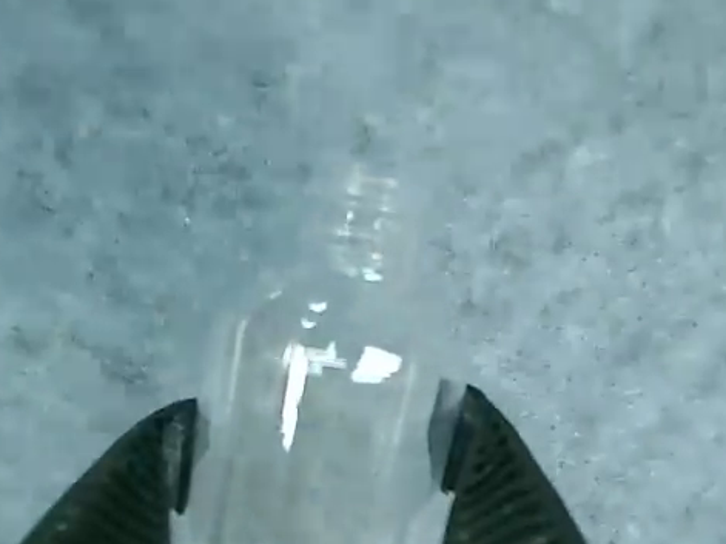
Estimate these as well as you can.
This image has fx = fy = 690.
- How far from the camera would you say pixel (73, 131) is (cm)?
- The depth is 13.5 centimetres.
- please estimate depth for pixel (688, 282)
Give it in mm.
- It's 154 millimetres away.
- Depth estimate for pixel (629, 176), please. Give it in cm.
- It's about 14.7 centimetres away.
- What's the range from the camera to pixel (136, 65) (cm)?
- Estimated at 13.2 centimetres.
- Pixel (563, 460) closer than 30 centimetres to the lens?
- yes
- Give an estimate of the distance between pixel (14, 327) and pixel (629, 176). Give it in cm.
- Best guess: 13.2 centimetres.
